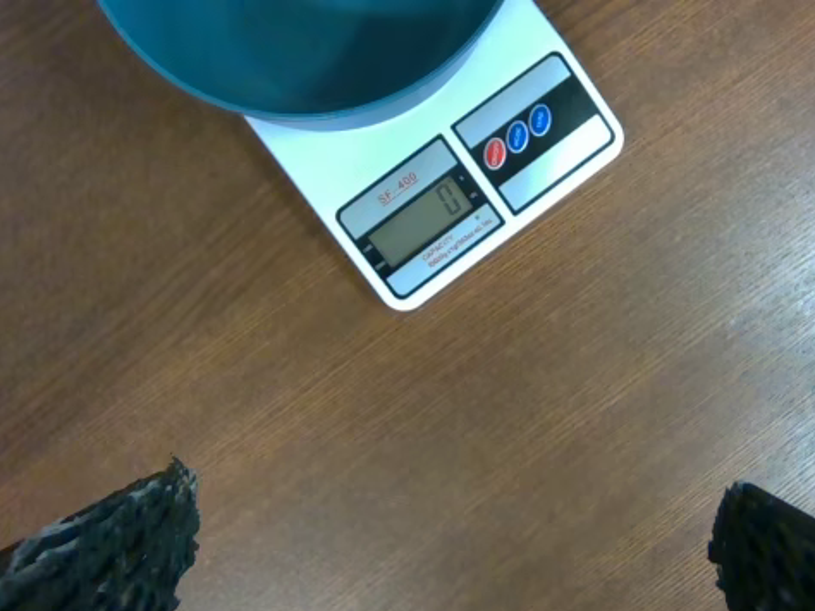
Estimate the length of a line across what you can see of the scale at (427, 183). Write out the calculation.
Physical size ≈ 15.4 cm
Edges: (322, 220), (563, 41)
Size in the image = √((563 - 322)² + (220 - 41)²) = 300 px
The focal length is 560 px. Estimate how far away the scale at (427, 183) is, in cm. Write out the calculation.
Distance from the camera = focal length · physical size / size in the image = 560 · 15.4 / 300 = 28.7 cm
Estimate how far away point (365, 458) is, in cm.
30.0
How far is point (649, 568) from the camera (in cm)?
30.3
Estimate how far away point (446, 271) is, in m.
0.288
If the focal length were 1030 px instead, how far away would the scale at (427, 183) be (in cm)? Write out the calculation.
Distance from the camera = focal length · physical size / size in the image = 1030 · 15.4 / 300 = 52.9 cm
